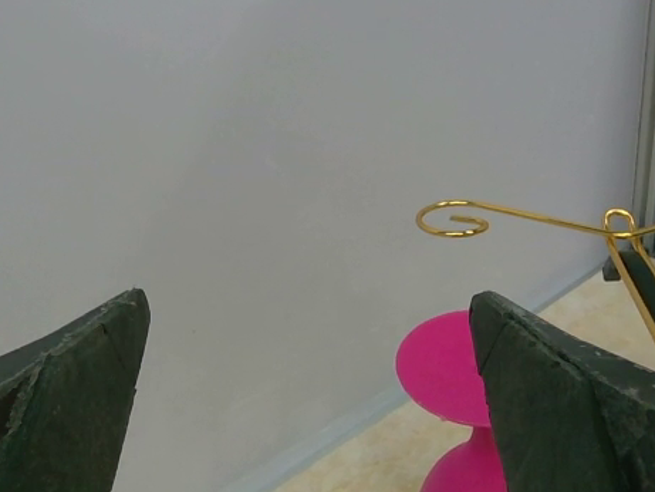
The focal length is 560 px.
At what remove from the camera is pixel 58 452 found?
97 mm

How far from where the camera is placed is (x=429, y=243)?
0.611m

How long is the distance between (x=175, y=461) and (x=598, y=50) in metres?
0.655

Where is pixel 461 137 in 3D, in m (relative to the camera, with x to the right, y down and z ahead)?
(0.140, -0.114, 0.586)

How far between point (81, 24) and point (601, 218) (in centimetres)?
70.0

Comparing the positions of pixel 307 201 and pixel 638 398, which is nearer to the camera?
pixel 638 398

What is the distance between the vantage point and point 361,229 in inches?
21.73

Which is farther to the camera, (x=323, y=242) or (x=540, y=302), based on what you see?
(x=540, y=302)

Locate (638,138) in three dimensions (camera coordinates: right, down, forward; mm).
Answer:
(425, -147, 767)

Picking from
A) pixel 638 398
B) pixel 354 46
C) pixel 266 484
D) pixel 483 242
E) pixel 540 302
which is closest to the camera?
pixel 638 398

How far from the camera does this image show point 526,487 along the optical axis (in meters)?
0.114

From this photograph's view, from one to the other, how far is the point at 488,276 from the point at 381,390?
19.0cm

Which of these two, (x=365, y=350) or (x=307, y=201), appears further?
(x=365, y=350)

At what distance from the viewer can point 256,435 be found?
565 mm

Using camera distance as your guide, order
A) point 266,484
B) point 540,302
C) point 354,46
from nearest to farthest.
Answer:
point 354,46 < point 266,484 < point 540,302

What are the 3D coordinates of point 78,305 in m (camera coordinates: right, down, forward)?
(-0.192, 0.046, 0.422)

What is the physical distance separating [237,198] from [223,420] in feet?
0.725

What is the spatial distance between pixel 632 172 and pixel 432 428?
0.480 m

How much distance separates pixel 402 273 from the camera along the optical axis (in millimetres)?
604

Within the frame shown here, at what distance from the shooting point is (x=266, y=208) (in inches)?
19.08

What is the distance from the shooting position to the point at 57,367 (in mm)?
96

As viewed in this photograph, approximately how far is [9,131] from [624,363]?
380 mm

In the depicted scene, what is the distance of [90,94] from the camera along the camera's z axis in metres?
0.376
